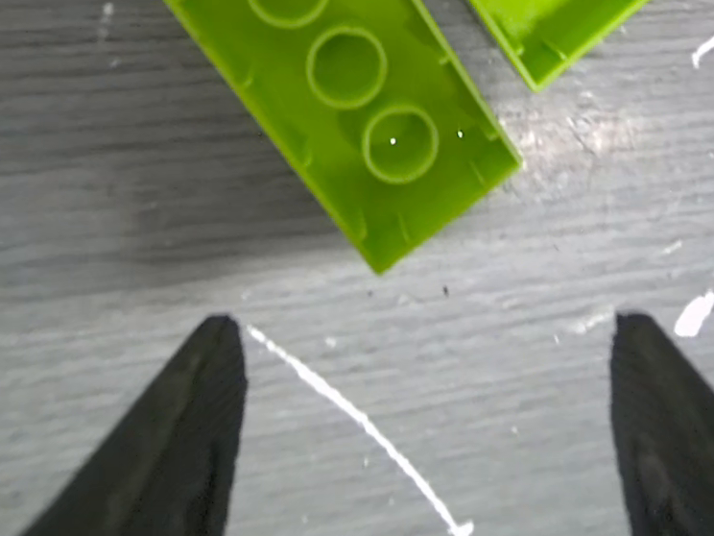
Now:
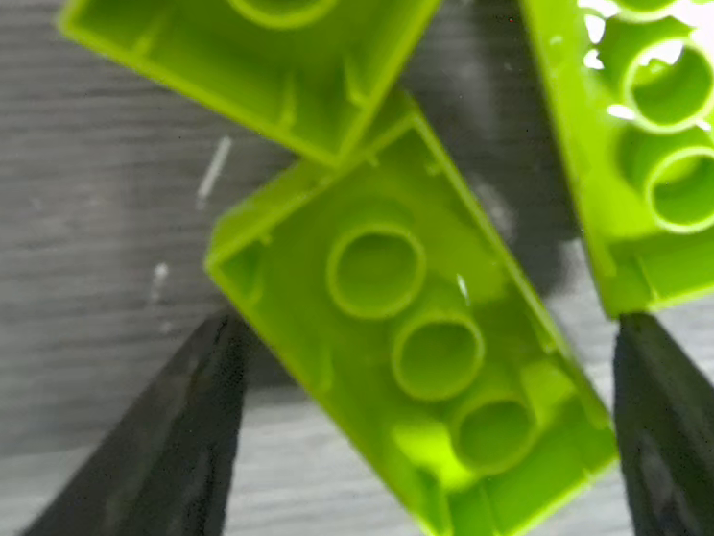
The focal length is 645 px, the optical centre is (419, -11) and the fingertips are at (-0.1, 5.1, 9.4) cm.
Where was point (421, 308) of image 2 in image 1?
[330, 22]
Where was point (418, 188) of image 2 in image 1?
out of view
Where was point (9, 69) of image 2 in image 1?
out of view
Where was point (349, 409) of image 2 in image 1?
[272, 111]
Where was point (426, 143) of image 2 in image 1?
out of view
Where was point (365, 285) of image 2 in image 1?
[280, 0]
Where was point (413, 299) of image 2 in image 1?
[321, 12]
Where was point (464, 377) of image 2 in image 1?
[370, 89]
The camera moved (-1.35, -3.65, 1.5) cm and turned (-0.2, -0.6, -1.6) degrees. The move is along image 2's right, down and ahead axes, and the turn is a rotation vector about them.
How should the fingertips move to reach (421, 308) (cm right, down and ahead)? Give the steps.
Same point in image 1: (330, 22)
Lens distortion: small
Corrected for the turn = (330, 22) rotated by (0.2, 0.6, 1.6) degrees = (336, 17)
Parallax in y = 17 - 308 = -291 px
Pixels from centre = 17 - (-11) = 28 px
Depth = (focal length * move down - pixels from centre * move ahead) / parallax = (645 * (-3.65) - 28 * 1.5) / (-291) = (-2354.25 - 42) / (-291) = -2396.25 / (-291) = 8.2 cm
Right of the camera ≈ 0.0 cm
Down from the camera ≈ 3.8 cm
Offset = (right, down, depth) - fingertips = (0.0, 3.8, 8.2) - (-0.1, 5.1, 9.4) = (0.1, -1.3, -1.2) cm
If I closed now, would that point be between the fingertips? maybe
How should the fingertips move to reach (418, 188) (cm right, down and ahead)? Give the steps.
Same point in image 1: out of view, so can't triangulate
Depth by eye ≈ 8.6 cm
Right of the camera = (x - centre x) * depth / focal length = (418 - 419) * 8.6 / 645 = 0.0 cm
Down from the camera = (y - centre y) * depth / focal length = (188 - (-11)) * 8.6 / 645 = 2.7 cm
Offset = (right, down, depth) - fingertips = (0.0, 2.7, 8.6) - (-0.1, 5.1, 9.4) = (0.1, -2.4, -0.8) cm
If I closed now, would that point be between the fingertips? no
